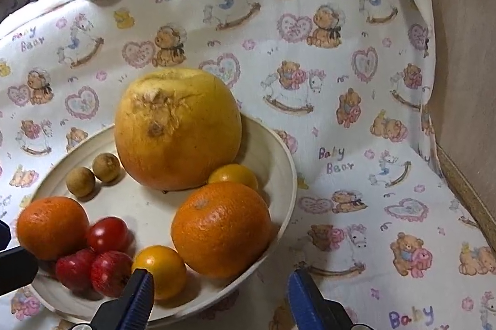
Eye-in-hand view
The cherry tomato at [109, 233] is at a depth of 0.16 metres.
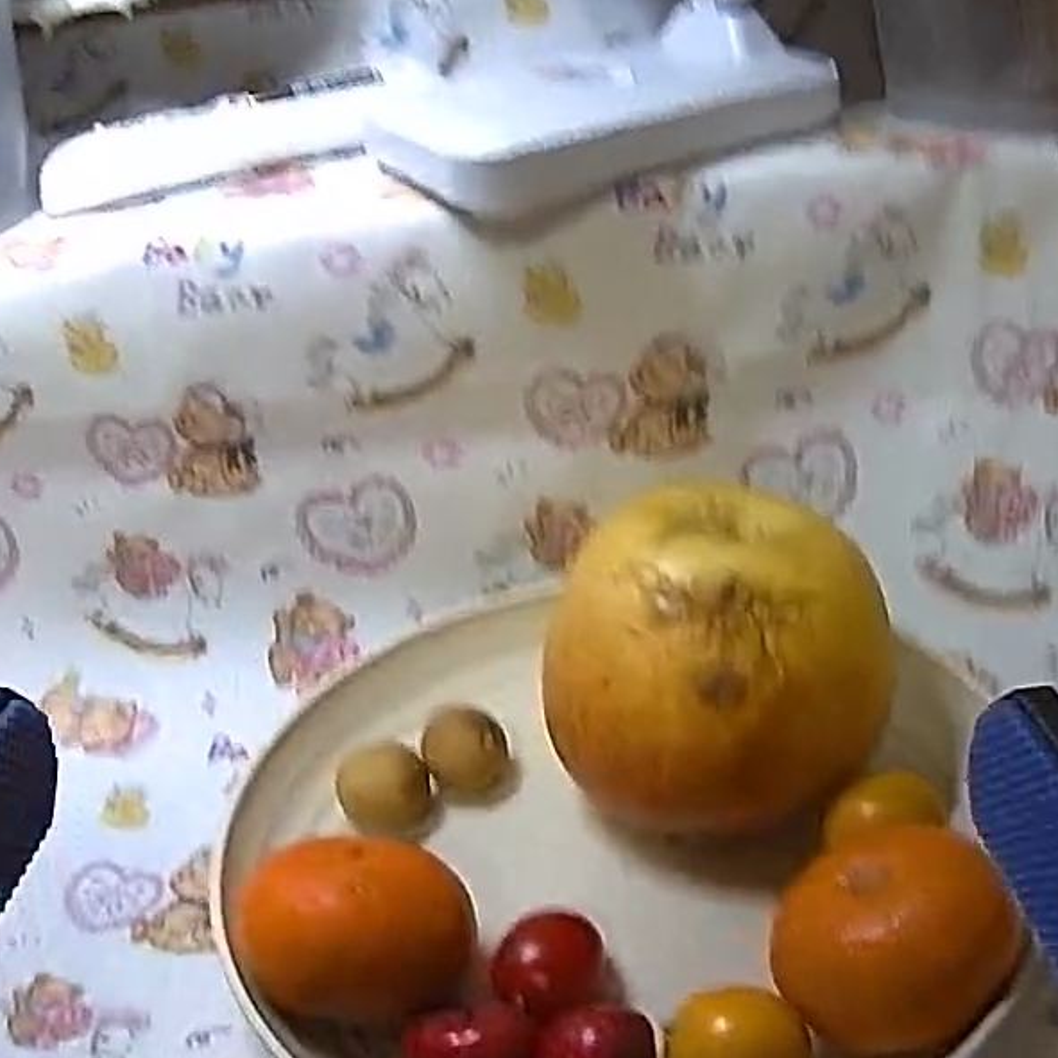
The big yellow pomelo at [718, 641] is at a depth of 0.23 metres.
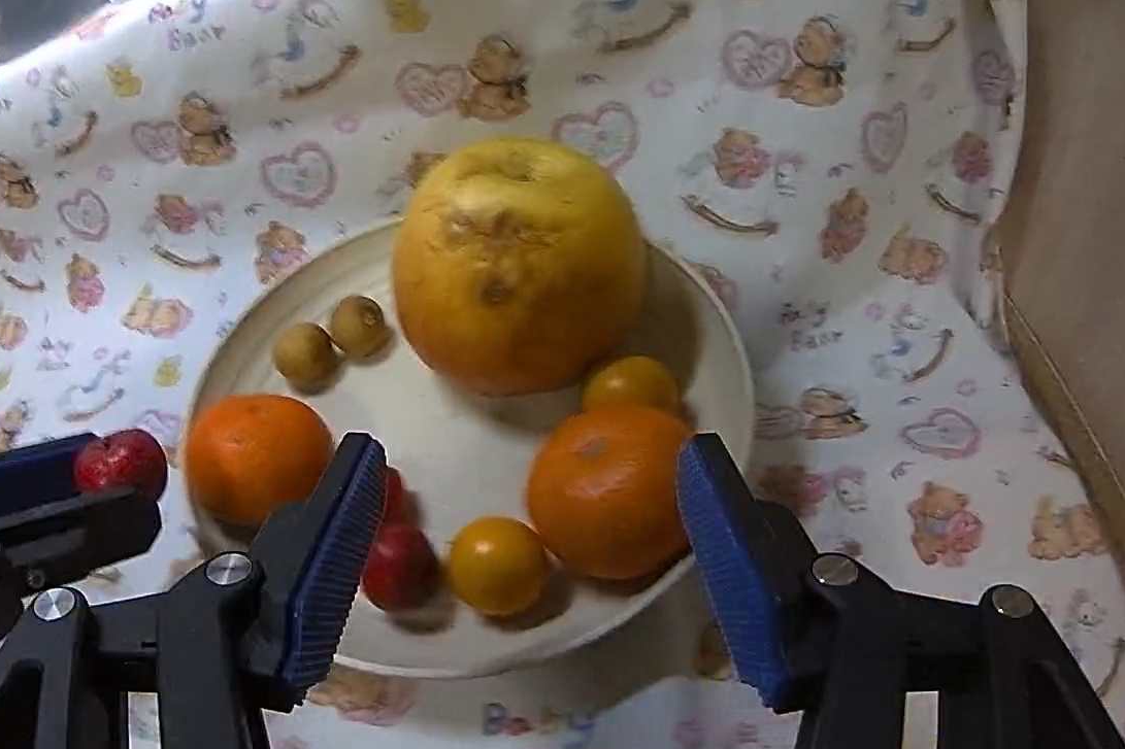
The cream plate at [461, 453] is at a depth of 0.21 metres.
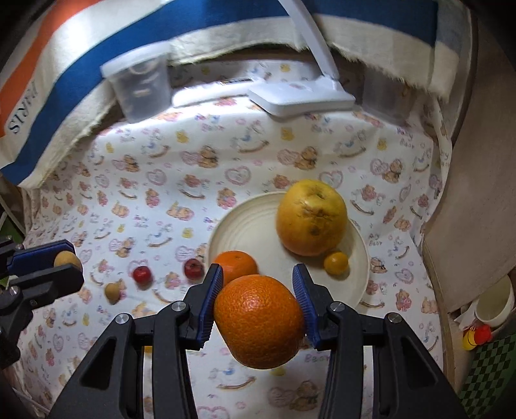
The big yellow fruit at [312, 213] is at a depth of 0.19 metres.
